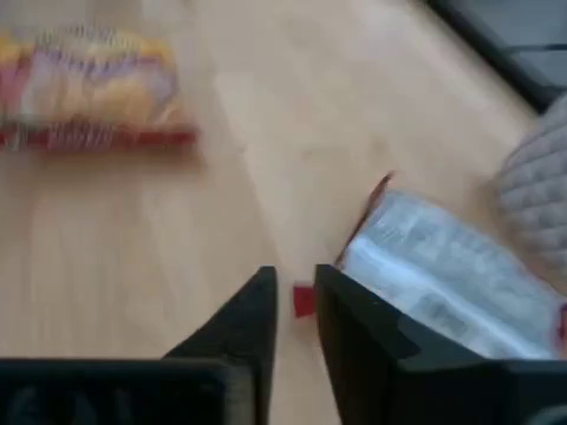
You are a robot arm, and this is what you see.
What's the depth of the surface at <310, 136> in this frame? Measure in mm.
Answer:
I'd say 309 mm.
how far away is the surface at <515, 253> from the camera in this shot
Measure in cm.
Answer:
I'd estimate 27.8 cm.
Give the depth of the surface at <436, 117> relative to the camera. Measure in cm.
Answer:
I'd say 35.8 cm.
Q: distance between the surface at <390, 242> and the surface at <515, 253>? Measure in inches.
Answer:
4.8 in
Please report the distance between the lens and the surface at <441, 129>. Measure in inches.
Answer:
Depth: 13.7 in.
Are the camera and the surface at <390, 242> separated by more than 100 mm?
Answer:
Yes.
